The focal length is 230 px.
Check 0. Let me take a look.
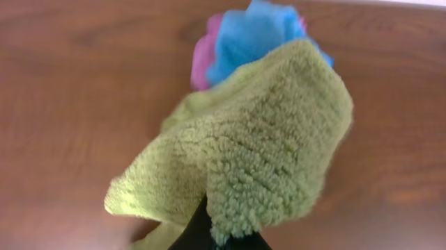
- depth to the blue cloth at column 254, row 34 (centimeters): 27
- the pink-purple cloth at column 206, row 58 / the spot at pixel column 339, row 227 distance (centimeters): 29
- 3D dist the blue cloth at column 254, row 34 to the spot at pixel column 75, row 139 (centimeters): 25
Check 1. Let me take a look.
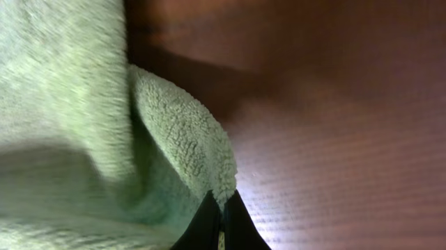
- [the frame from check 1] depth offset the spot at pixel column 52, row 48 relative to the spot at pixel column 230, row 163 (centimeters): 5
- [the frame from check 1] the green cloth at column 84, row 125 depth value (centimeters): 16
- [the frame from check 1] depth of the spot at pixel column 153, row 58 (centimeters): 15
